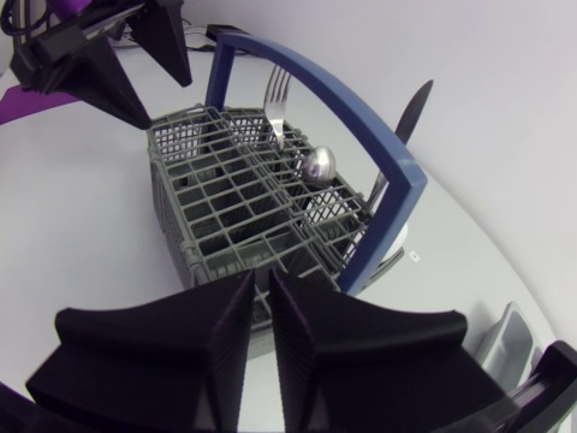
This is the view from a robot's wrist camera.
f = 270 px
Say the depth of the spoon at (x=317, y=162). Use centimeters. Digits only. 21.2
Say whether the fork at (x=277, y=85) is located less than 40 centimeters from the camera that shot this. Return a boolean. true
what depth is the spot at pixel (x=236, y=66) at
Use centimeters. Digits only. 71.8
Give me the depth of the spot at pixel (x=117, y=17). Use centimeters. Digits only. 12.9
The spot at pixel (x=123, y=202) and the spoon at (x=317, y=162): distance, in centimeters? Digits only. 24.7
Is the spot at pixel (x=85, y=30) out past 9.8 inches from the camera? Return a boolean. false
